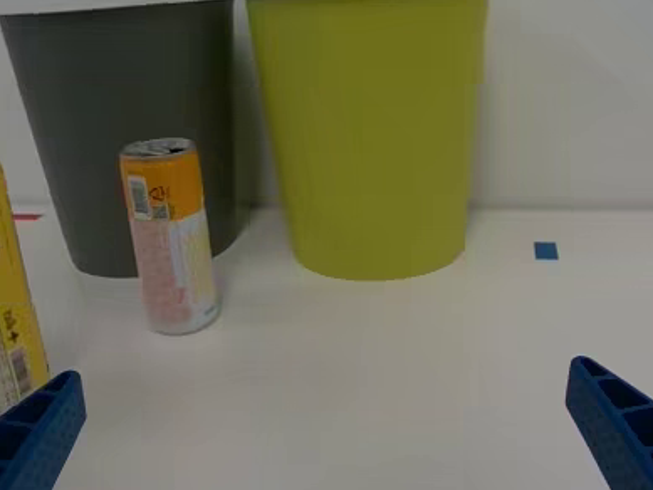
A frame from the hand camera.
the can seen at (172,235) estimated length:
14.0 cm
